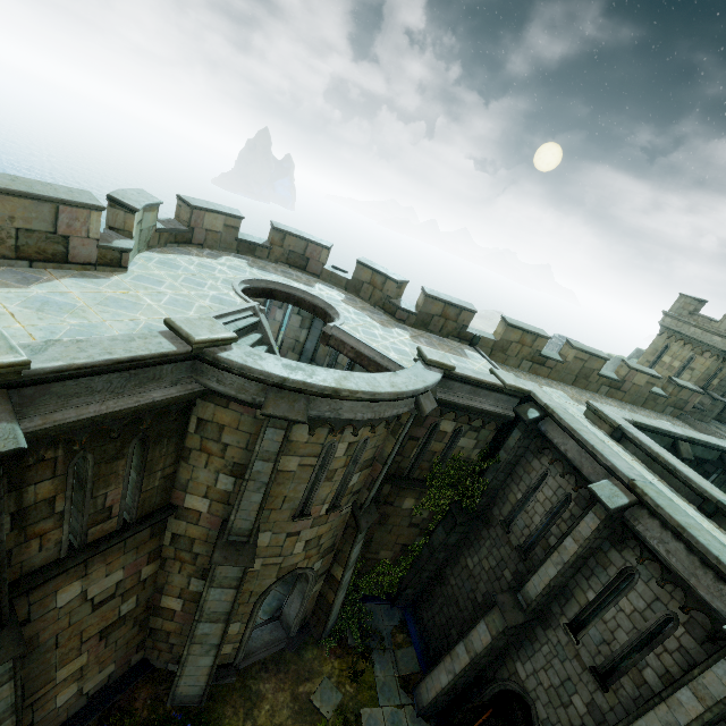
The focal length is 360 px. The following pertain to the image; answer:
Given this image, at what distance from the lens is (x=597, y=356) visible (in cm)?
1675

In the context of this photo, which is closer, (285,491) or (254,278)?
(285,491)

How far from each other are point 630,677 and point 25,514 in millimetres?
12311

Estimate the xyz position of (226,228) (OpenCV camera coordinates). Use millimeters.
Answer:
(-5022, -4938, 13336)

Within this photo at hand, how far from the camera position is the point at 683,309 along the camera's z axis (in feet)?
71.6

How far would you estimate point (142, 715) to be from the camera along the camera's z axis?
31.6ft

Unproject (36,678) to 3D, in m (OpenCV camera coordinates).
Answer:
(-6.85, 6.64, 7.63)

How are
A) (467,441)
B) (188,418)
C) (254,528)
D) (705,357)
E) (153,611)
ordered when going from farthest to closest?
(705,357) → (467,441) → (153,611) → (254,528) → (188,418)

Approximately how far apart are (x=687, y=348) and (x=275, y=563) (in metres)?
25.1

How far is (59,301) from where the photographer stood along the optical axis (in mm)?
6535

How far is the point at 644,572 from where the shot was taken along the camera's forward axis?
26.8 ft

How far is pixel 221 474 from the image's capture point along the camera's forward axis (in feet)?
27.2

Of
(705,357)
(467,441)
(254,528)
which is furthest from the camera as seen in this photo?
(705,357)

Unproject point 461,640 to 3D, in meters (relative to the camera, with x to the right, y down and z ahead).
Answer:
(3.07, 8.68, 11.36)

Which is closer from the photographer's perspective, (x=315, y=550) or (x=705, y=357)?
(x=315, y=550)

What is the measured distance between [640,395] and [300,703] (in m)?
19.8

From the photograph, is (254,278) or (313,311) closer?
(254,278)

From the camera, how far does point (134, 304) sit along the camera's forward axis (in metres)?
7.47

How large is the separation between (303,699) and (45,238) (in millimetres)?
14330

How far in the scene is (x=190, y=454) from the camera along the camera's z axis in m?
8.09

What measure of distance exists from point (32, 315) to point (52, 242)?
7.65 ft

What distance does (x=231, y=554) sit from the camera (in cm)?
866

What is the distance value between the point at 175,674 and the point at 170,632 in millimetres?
1645
